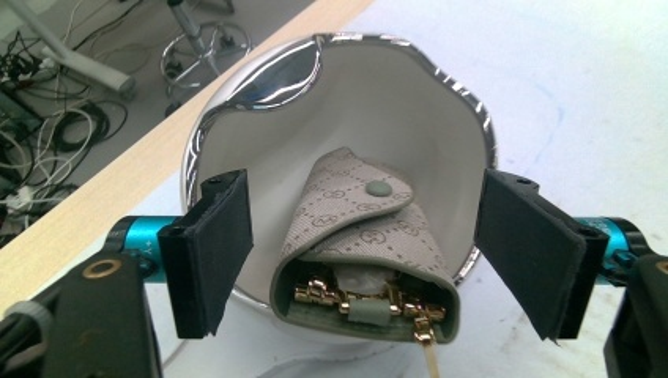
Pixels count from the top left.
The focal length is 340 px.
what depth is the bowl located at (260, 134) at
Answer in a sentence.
The camera's distance to the bowl located at (260, 134) comes out to 6.3 in.

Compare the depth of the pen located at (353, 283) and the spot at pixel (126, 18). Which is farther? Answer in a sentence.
No pen in view, so I can't say.

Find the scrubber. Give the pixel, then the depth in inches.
This image doesn't seem to have a scrubber in it.

